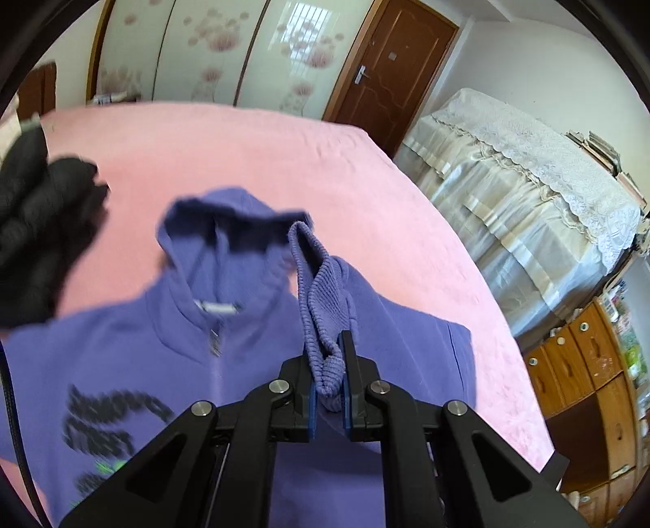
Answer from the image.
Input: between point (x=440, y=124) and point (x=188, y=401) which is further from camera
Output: point (x=440, y=124)
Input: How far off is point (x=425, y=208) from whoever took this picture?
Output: 694 mm
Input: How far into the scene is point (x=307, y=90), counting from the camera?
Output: 1472 mm
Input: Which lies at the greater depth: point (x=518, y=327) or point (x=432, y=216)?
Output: point (x=518, y=327)
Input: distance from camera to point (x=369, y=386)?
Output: 77 mm
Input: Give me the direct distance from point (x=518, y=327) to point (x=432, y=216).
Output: 653 mm
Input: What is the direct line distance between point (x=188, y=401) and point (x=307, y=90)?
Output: 1950 mm
